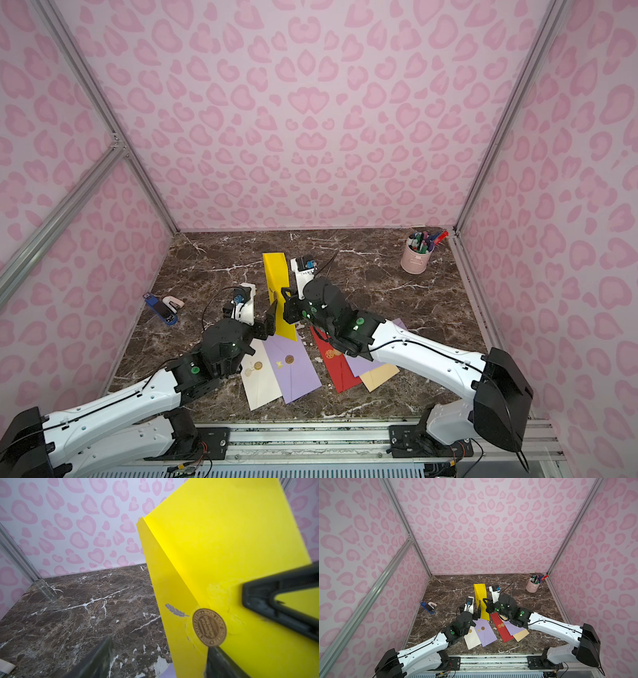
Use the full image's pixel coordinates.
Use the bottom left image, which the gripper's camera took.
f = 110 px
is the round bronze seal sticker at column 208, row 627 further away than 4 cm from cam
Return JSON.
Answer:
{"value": true}
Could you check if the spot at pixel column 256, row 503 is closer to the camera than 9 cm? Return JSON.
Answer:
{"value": true}
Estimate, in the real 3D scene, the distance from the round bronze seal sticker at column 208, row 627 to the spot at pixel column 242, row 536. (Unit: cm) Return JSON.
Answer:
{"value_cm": 5.5}
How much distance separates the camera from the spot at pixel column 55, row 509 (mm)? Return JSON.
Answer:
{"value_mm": 403}
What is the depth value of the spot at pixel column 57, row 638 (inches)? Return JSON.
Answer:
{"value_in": 12.3}
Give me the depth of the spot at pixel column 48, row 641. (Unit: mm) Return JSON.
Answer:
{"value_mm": 306}
